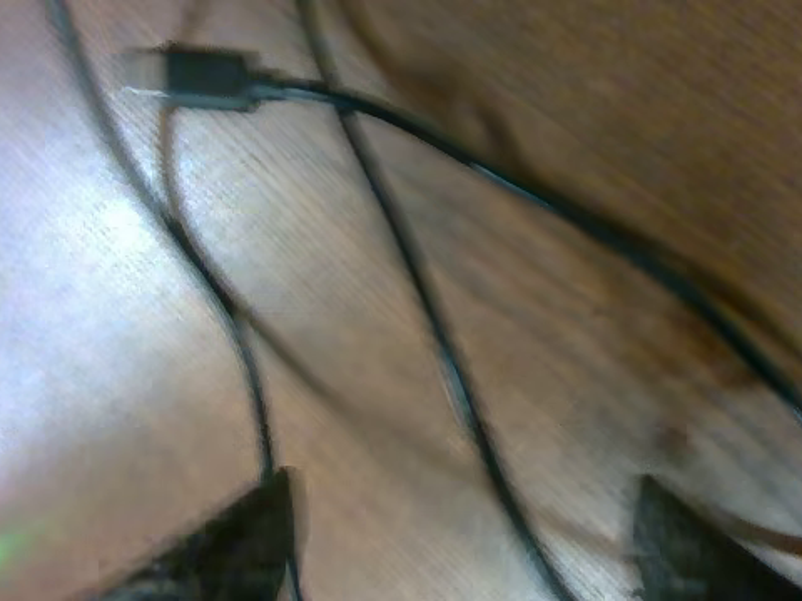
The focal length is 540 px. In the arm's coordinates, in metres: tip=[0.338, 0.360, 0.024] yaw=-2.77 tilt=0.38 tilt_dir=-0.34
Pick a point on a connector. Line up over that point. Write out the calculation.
Connector: at (203, 77)
Where the gripper would land: (508, 426)
Offset right in the picture ≈ -0.070 m
Offset up in the picture ≈ 0.079 m
Picture right, in the arm's axes = (cos(yaw), sin(yaw)) = (cos(-2.77), sin(-2.77)) = (-0.932, -0.363)
Picture up, in the arm's axes = (-sin(yaw), cos(yaw)) = (0.363, -0.932)
Move = offset right · picture right + offset up · picture up = -0.070 · (-0.932, -0.363) + 0.079 · (0.363, -0.932) = (0.094, -0.048) m
Goal = tip + move = (0.338, 0.360) + (0.094, -0.048) = (0.432, 0.312) m
Distance to move = √(0.094² + (-0.048)²) = 0.106 m
Lined up before moving (within 0.02 m)? 0.106 ≥ 0.02, so no
